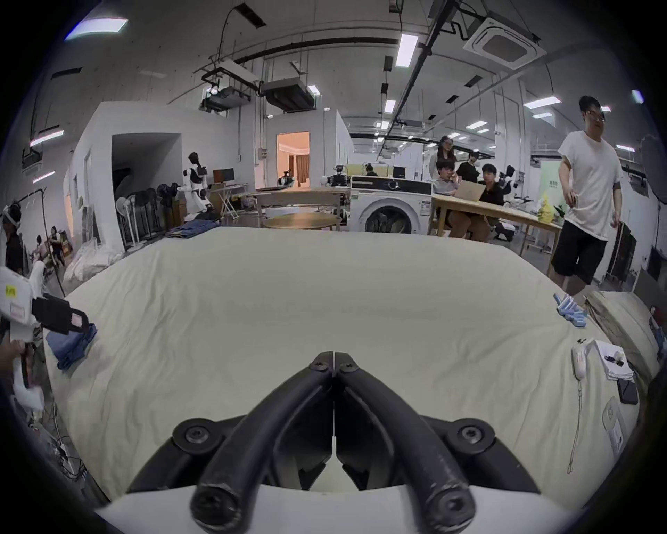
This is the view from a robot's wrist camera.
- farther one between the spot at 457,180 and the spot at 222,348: spot at 457,180
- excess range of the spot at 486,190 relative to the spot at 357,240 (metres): 1.01
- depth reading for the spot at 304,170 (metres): 6.20
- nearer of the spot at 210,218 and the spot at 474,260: spot at 474,260
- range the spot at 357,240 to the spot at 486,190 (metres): 2.20
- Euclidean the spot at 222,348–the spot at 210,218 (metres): 3.77
